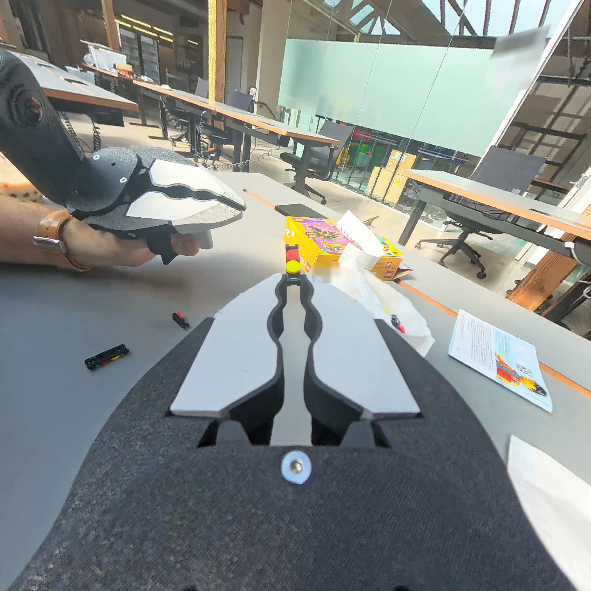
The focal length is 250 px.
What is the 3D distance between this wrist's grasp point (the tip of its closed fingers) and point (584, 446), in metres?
0.331

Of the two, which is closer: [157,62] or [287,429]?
[287,429]

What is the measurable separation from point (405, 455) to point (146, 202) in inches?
9.54

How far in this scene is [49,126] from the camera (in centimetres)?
17.9

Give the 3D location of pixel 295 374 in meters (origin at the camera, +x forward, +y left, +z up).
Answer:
(0.236, 0.000, -0.075)

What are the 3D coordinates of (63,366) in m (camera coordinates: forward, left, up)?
(0.197, 0.184, -0.056)

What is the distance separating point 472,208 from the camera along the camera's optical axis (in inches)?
56.76

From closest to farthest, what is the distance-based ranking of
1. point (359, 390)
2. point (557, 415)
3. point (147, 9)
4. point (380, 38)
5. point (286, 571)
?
1. point (286, 571)
2. point (359, 390)
3. point (557, 415)
4. point (380, 38)
5. point (147, 9)

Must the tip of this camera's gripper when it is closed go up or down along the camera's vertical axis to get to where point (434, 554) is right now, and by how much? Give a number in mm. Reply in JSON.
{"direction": "down", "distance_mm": 51}

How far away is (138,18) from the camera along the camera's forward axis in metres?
4.863

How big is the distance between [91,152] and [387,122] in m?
3.704

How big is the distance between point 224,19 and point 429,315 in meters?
5.088

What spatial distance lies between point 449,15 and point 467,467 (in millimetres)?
4534

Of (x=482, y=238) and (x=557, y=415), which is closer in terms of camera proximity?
(x=557, y=415)

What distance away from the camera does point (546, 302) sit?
2.159 m

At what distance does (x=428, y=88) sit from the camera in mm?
3107

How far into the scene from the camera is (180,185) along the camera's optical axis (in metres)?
0.214

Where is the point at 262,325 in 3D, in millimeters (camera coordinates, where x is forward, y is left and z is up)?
(90, 12, -11)

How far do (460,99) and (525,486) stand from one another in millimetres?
4086

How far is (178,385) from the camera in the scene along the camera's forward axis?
0.069m

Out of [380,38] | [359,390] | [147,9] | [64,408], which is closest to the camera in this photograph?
[359,390]

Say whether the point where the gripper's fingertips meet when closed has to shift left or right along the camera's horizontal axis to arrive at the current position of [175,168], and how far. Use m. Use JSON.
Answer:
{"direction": "left", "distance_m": 0.106}

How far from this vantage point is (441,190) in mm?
1487

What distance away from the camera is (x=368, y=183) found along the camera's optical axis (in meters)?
4.079

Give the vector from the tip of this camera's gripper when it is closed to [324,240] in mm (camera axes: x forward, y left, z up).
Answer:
(237, -46, 74)

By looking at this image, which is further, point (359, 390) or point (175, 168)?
point (175, 168)

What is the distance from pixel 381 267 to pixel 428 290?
0.336ft
